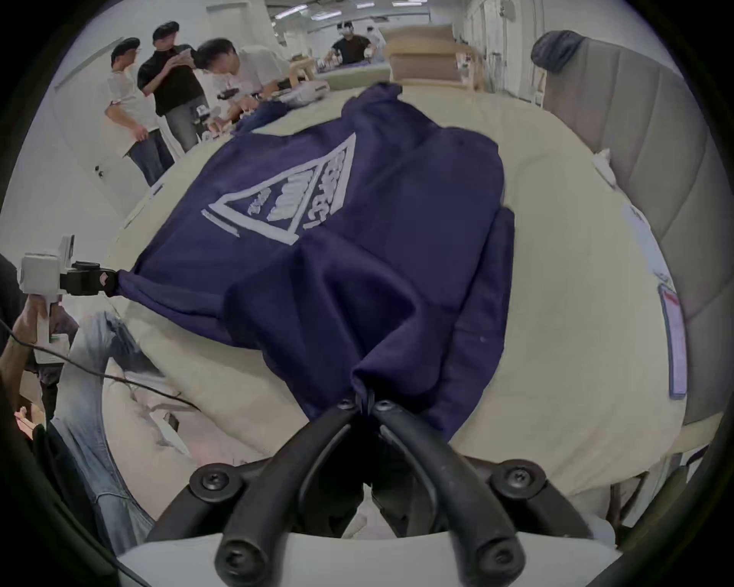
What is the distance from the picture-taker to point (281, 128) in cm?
46.2

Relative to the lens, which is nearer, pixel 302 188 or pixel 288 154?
pixel 302 188

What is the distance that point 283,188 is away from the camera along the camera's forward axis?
251 millimetres

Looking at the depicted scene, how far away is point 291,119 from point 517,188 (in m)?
0.655

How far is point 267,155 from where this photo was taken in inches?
11.78

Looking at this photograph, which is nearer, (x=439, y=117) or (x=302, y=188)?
(x=302, y=188)

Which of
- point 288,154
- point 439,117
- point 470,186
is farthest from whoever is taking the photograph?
point 439,117

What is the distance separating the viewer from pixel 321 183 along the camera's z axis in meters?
0.250

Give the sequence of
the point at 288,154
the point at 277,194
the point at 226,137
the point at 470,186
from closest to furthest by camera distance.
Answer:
the point at 470,186 < the point at 277,194 < the point at 288,154 < the point at 226,137

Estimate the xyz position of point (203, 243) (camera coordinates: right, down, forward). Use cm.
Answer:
(-22.1, -6.9, 23.7)

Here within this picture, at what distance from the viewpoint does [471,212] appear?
0.662ft

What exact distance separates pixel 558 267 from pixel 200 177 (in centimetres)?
58.8

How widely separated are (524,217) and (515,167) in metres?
0.116

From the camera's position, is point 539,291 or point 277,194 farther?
point 277,194

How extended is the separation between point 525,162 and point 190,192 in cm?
59.3

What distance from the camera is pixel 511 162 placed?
24.4 cm

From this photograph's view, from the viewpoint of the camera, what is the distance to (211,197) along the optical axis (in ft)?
0.898

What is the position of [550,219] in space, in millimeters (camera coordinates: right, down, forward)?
(217, -88, 188)

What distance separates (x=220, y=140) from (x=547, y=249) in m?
1.160

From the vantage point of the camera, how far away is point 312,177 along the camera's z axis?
25.5cm

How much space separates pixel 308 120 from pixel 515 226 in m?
0.570

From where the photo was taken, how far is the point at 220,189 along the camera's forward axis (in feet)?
0.910

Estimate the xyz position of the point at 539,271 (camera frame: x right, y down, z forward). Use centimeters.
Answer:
(17.2, -2.2, 17.2)
